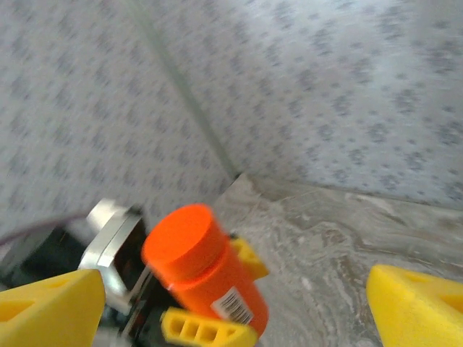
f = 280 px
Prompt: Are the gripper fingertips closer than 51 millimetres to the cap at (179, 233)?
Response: Nope

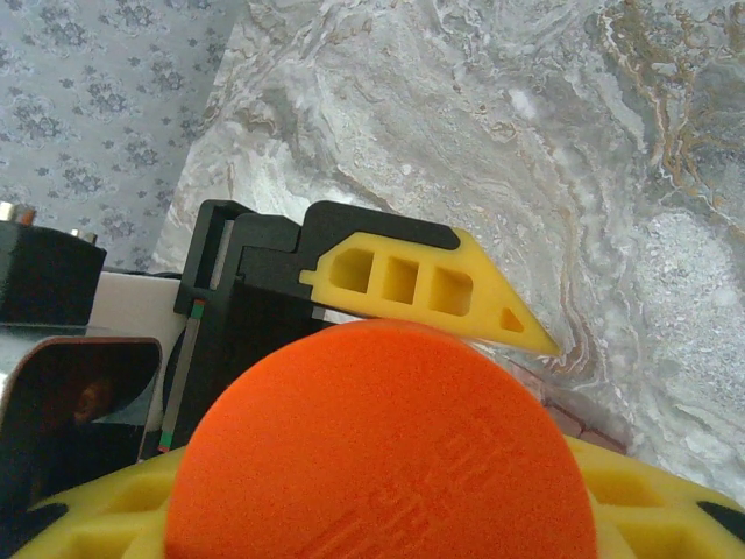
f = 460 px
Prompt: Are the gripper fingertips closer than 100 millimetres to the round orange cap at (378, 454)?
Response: Yep

